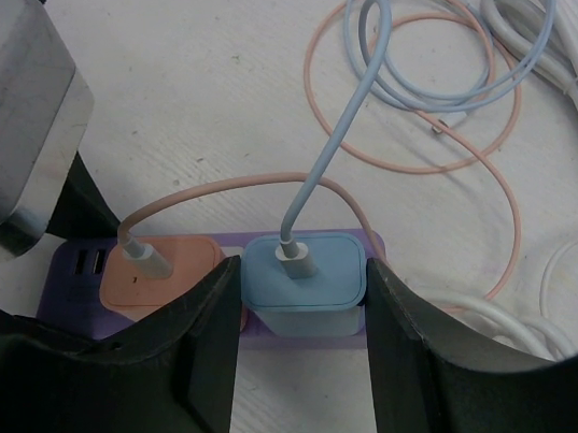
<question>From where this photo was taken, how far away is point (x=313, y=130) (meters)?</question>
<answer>0.25 meters</answer>
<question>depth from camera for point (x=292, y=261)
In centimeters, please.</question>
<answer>13 centimeters</answer>
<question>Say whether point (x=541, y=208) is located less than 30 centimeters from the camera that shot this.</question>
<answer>yep</answer>
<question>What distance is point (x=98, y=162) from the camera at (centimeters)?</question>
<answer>25 centimeters</answer>
